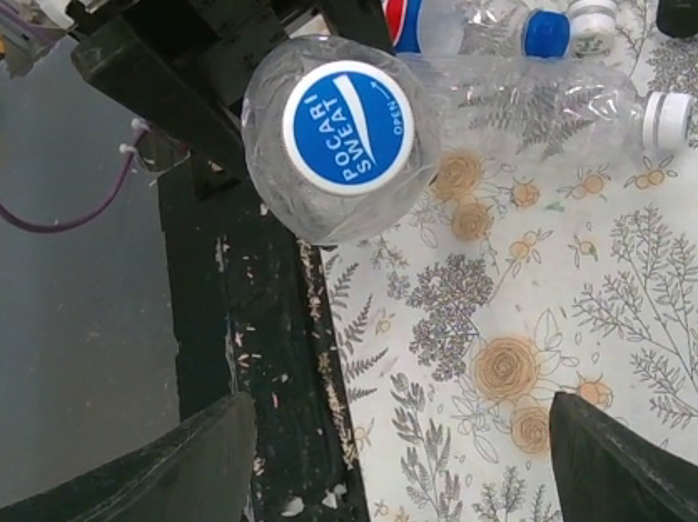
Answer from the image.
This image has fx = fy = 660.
If the dark cap seen at (683, 9) were moved to the other side of the bottle seen at (338, 129), which way would it travel in the picture, left or right? Left
Which way would you flick the dark cap seen at (683, 9), left or right from the camera's view, to shrink its gap to the bottle seen at (338, 129)? Left
In a depth visualization where nearer surfaces are drawn brighter, which would appear brighter, the bottle seen at (338, 129) or the dark cap seen at (683, 9)? The bottle
Picture a shutter sliding down over the image from the top. Which gets covered first: the dark cap seen at (683, 9) or the white screw cap seen at (668, 112)? The dark cap
To push the white screw cap seen at (668, 112) off the farther of the photo's left and right edges, which side of it do I poke, left or right? Right
Which side of the white screw cap seen at (668, 112) do I put my fingers on to slide it closer to the gripper, left or right, in the camera view? Right
